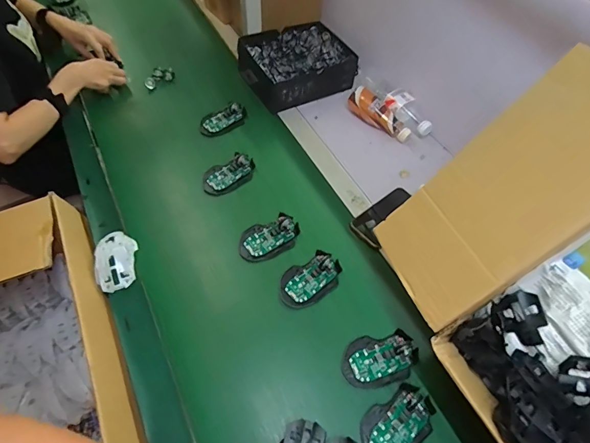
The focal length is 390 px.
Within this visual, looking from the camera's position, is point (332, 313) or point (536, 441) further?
point (332, 313)

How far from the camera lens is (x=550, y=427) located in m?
0.421

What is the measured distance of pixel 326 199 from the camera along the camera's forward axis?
0.756 m

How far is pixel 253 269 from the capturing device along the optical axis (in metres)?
0.679

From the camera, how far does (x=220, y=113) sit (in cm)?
87.5

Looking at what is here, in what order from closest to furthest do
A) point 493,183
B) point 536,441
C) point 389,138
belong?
1. point 536,441
2. point 493,183
3. point 389,138

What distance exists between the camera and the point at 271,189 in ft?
2.491

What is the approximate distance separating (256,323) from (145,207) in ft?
0.983

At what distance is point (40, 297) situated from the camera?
0.719 meters

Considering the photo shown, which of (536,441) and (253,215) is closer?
(536,441)

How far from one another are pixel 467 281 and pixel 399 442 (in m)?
0.240

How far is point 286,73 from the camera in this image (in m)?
0.883

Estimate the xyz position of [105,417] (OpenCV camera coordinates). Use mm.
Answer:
(-245, 252, 500)

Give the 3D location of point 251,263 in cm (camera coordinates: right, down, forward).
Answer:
(-7.7, 7.4, 68.1)

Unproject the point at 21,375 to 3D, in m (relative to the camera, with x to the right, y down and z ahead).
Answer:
(-0.466, 0.262, 0.659)

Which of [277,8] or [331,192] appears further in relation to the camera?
[277,8]

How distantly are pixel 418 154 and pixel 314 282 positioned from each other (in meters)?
0.405

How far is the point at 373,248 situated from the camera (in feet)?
2.350

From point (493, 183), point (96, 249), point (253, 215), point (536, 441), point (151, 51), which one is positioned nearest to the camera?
point (536, 441)

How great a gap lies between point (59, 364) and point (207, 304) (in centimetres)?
27.6

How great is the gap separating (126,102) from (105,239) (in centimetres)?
40.0

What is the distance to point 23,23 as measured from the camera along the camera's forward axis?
844mm

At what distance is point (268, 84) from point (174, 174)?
291 mm
